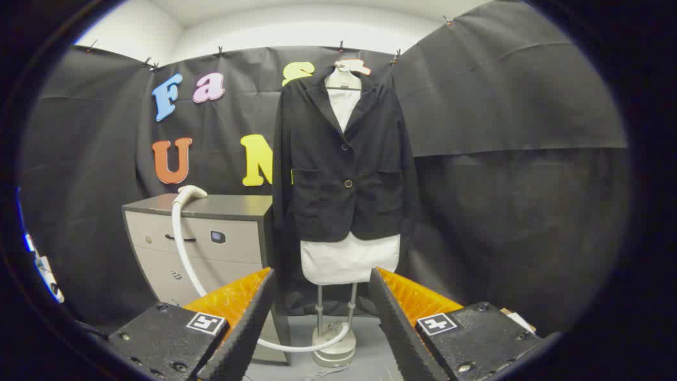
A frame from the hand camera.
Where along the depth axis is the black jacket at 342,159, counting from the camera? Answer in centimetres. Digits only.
58.9
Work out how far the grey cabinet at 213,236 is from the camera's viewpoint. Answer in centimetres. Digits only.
46.4
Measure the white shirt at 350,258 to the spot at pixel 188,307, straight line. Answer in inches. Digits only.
21.4
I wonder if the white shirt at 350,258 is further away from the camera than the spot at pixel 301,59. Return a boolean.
false
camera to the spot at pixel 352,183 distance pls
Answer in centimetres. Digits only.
58.7
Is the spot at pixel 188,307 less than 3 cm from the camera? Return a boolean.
false
